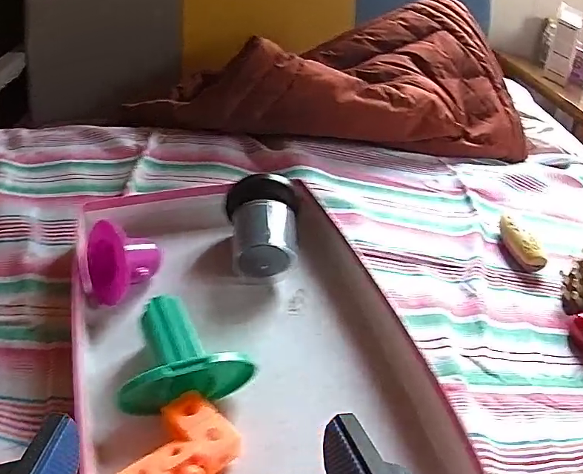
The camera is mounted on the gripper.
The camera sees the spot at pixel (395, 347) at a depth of 27.0 cm.
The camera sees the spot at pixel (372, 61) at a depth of 64.3 cm.
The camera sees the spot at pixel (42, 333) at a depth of 26.0 cm.
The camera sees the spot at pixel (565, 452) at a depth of 24.1 cm.
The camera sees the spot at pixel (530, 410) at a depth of 26.6 cm.
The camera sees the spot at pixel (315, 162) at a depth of 46.9 cm.
